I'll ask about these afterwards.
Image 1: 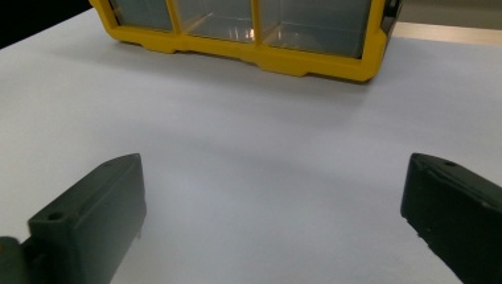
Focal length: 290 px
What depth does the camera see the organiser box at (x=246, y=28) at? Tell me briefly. Close to 33.3 cm.
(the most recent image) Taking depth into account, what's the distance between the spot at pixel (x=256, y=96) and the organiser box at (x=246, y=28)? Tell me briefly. roughly 9.1 cm
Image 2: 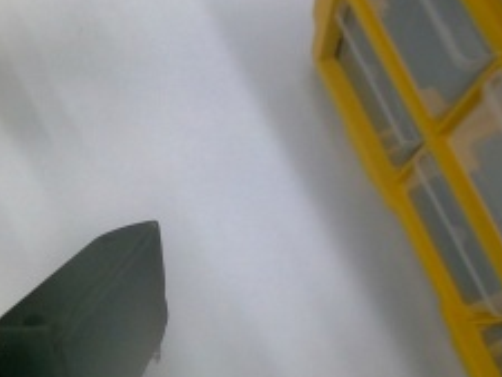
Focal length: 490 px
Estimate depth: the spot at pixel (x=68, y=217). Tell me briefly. About 39.6 cm.
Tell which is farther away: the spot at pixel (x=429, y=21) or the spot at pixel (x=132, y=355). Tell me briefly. That's the spot at pixel (x=429, y=21).
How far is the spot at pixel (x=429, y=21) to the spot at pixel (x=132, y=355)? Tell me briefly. They're about 23.8 cm apart.
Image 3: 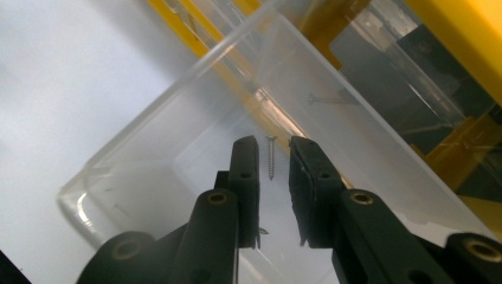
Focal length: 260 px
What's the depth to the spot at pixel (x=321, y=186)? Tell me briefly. 7.6 cm or so.
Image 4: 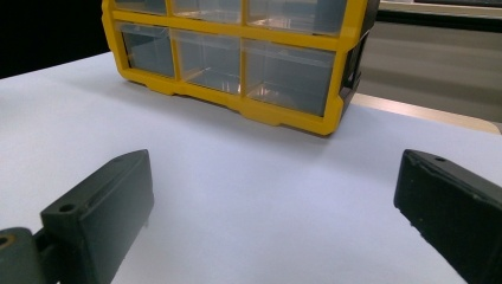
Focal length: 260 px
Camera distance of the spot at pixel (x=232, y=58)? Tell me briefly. Roughly 34.7 cm.
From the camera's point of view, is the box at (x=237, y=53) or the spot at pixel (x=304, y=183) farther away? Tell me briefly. The box at (x=237, y=53) sits farther back.
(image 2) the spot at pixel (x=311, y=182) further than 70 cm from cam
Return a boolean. false
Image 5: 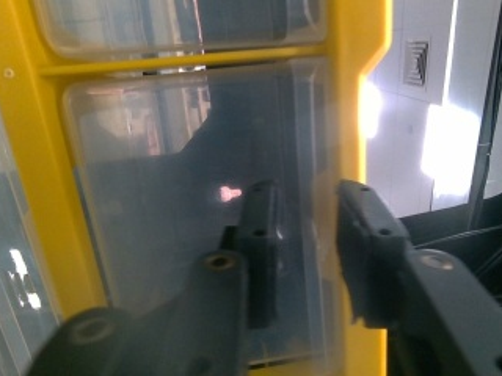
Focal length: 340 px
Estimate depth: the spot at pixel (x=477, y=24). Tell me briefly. About 201.4 cm from the camera.
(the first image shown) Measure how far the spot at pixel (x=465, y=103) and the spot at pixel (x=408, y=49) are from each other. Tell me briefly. That's roughly 11.1 cm.
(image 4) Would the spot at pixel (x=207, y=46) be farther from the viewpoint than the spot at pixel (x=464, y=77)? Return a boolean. false
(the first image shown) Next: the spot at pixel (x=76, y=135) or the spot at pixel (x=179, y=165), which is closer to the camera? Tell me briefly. The closer one is the spot at pixel (x=179, y=165).
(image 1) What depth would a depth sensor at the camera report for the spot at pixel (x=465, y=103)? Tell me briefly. It's roughly 26.3 cm from the lens.
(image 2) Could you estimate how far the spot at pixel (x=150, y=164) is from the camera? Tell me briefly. It's roughly 40.9 cm from the lens.
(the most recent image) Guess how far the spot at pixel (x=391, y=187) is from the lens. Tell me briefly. 283.4 cm, roughly.
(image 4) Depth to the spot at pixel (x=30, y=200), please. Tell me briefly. 22.9 cm, roughly.
